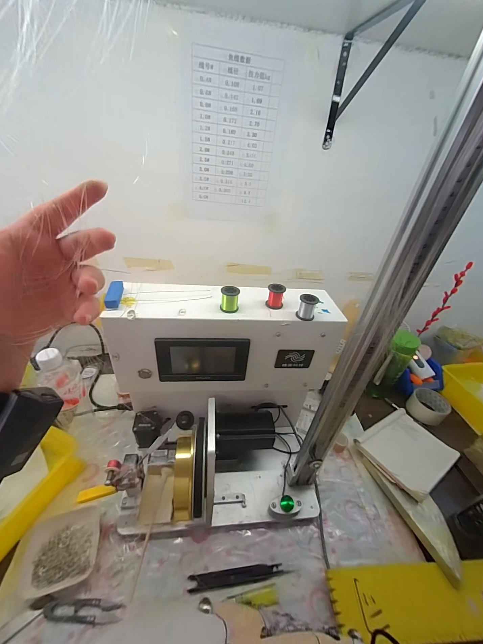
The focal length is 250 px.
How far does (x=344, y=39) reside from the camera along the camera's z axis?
1.379 ft

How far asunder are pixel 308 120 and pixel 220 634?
0.714 m

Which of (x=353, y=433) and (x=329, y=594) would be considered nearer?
(x=329, y=594)

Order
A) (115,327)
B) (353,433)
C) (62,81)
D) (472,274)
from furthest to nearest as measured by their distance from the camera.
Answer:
(472,274) → (353,433) → (62,81) → (115,327)

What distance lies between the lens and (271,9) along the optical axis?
1.302 feet

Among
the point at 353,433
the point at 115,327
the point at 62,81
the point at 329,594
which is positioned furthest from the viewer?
the point at 353,433

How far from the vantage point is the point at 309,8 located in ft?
1.324

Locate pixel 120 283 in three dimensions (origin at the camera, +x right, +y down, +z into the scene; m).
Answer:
(-0.183, -0.058, 0.386)

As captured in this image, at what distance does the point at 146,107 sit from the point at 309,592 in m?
0.844

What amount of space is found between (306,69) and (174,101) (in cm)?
23.6

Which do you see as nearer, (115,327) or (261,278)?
(115,327)

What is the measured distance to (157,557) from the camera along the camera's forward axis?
1.337 ft

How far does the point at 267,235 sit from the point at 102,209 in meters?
0.361

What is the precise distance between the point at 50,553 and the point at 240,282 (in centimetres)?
59.7

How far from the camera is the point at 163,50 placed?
41.3 cm

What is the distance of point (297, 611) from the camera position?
0.367 metres

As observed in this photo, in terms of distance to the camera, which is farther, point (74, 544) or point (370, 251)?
point (370, 251)

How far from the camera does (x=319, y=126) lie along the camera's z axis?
1.610 feet

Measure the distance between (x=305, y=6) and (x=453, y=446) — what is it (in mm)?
865

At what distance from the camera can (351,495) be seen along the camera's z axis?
1.653 feet

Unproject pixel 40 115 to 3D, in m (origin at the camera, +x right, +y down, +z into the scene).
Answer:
(-0.361, -0.370, 0.456)

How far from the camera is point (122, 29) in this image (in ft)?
1.319

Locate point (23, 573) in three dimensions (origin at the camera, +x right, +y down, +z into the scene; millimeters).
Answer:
(-316, 364, 369)
